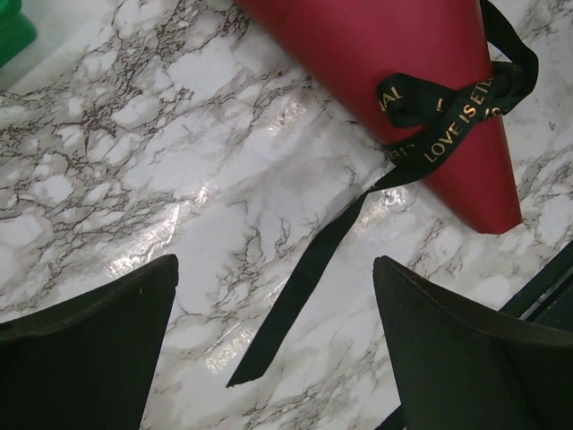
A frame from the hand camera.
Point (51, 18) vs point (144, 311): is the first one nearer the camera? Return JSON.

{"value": false}

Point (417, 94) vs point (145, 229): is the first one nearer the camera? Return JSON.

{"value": true}

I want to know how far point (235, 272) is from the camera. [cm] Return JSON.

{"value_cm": 31.1}

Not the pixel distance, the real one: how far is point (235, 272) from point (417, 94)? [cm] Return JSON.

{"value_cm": 20.4}

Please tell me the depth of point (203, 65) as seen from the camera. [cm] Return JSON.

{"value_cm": 29.7}

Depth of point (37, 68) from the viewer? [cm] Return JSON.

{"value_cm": 27.8}

